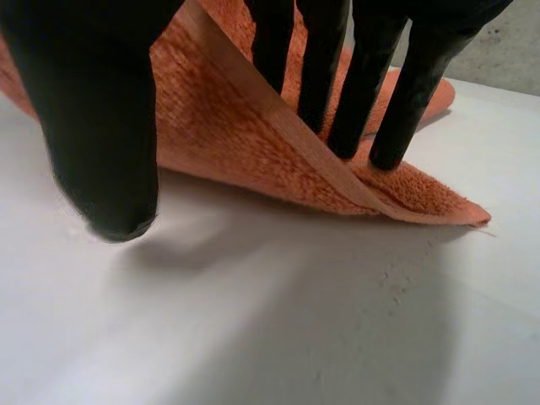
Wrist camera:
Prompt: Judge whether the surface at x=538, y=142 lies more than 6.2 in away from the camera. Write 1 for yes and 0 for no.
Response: 1

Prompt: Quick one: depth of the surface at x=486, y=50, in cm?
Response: Depth: 52.0 cm.

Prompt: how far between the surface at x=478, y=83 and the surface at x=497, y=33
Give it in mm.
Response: Looks like 74 mm.

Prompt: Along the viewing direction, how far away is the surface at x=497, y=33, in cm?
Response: I'd say 50.5 cm.

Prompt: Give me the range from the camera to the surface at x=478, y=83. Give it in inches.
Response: Maybe 21.1 in.

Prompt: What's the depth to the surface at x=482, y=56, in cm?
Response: That's 52.6 cm.

